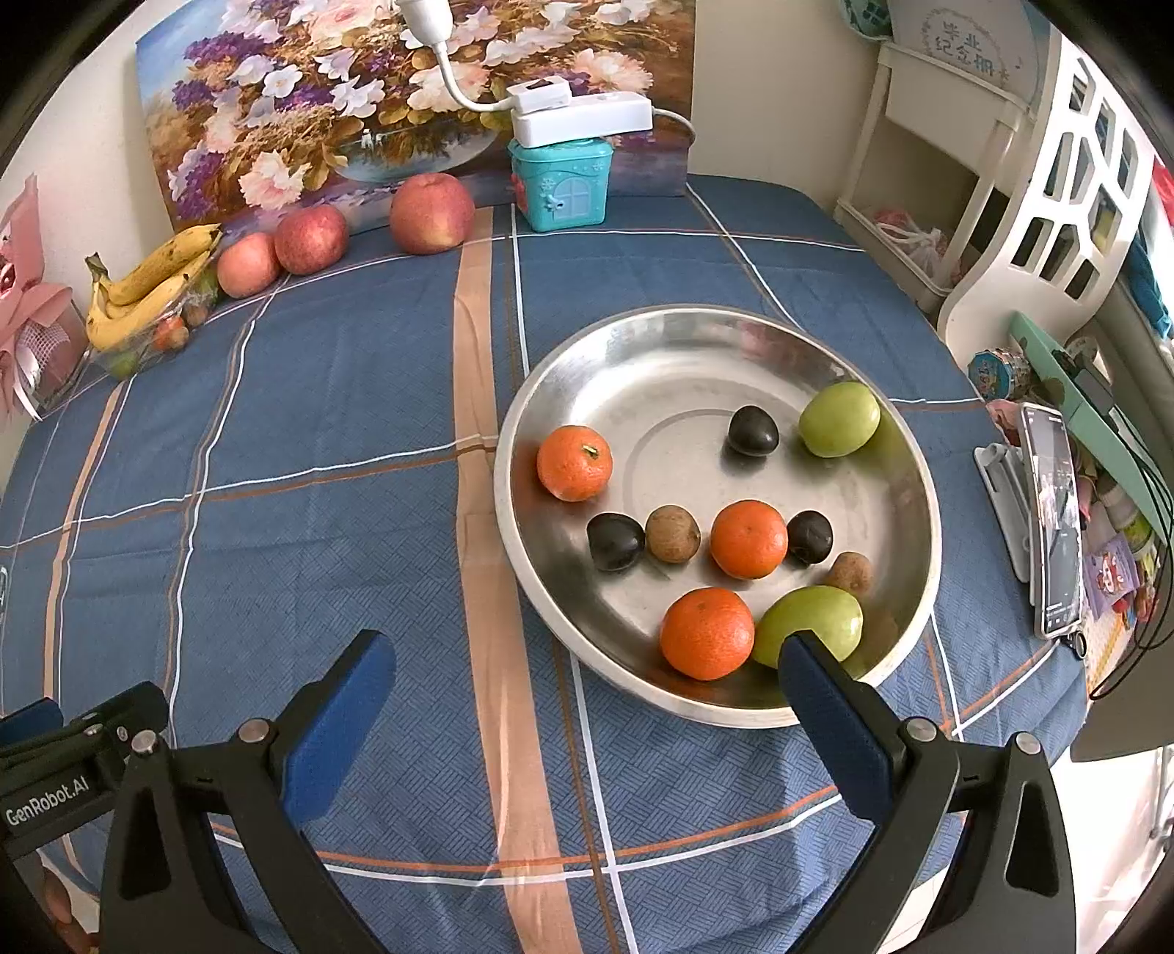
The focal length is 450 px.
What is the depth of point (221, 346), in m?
0.291
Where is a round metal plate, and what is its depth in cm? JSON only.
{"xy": [658, 379], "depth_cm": 26.0}
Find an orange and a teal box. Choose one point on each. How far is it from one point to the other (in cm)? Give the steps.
Orange: pixel (706, 630), depth: about 16.3 cm
Teal box: pixel (560, 183), depth: about 31.0 cm
Offset across the image: about 32.6 cm
Depth offset = 31.0 - 16.3 = 14.7 cm
Distance = sqrt(offset across the image^2 + depth offset^2) = sqrt(32.6^2 + 14.7^2) = 35.8 cm
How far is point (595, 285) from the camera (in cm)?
30.2
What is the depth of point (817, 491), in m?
0.230
